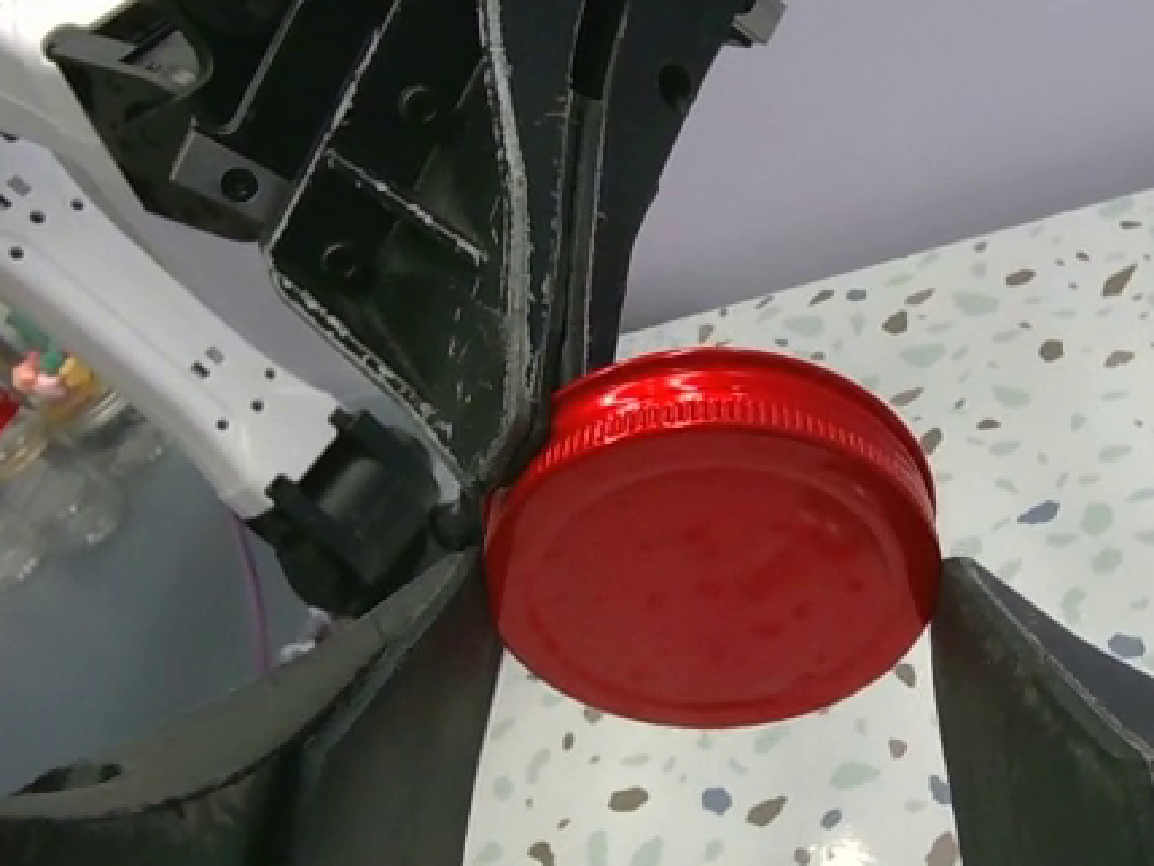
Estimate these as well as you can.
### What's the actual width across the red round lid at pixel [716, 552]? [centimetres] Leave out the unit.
5.7

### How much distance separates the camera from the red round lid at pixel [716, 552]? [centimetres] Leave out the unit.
13.6

